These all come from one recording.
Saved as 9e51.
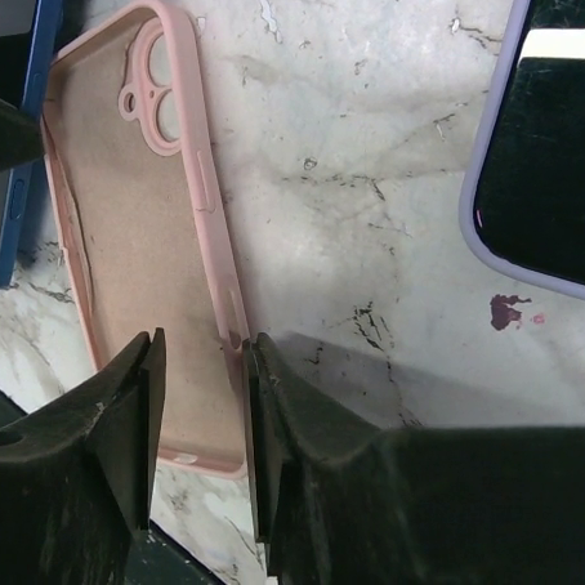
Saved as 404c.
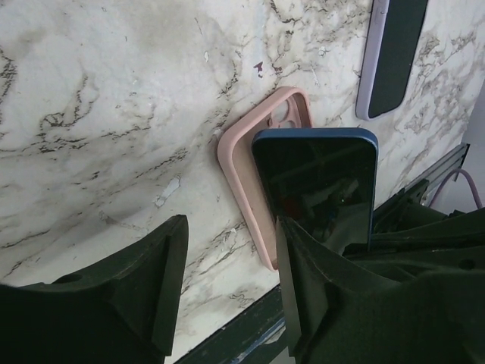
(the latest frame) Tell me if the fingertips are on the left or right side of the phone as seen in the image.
Left
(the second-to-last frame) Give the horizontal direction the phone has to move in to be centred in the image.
Left
